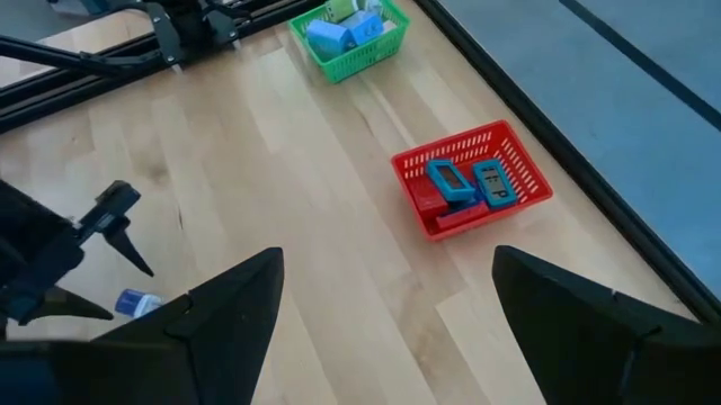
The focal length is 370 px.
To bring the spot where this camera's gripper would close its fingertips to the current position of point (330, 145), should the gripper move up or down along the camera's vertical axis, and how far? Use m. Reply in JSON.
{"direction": "up", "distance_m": 0.096}

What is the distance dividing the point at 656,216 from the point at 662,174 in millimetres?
184

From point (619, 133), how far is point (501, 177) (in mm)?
1325

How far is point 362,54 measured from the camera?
0.537m

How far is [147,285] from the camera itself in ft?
1.476

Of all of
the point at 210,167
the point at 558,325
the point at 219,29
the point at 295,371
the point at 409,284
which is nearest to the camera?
the point at 558,325

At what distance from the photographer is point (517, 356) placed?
38.6 centimetres

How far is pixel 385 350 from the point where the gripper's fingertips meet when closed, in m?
0.324

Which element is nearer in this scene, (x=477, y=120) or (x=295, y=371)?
(x=295, y=371)

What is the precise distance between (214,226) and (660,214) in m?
1.504

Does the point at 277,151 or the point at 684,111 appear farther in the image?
the point at 684,111

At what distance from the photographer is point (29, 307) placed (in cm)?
32.2

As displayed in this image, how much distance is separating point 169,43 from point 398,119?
40.0cm

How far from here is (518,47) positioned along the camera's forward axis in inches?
65.79

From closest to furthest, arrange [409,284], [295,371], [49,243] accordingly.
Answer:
[49,243] → [295,371] → [409,284]

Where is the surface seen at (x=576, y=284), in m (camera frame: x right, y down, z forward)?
(0.047, 0.018, 0.078)

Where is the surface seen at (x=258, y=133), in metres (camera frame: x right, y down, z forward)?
(-0.148, -0.099, 0.536)

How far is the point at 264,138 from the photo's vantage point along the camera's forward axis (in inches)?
20.93

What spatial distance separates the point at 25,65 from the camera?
0.619 metres

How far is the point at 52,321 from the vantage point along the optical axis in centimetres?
44.1

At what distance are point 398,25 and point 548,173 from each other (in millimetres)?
309

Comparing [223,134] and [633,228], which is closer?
[633,228]

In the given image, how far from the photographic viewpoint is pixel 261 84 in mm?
577

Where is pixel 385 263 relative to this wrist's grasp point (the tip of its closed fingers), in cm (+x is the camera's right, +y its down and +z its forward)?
(2.2, 5.8, 33.1)

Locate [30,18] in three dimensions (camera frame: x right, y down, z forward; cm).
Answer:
(-175.6, -97.5, 194.4)

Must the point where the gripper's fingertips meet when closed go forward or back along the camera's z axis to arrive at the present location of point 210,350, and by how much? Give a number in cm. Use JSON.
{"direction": "back", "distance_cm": 4.4}

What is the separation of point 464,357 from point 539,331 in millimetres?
342
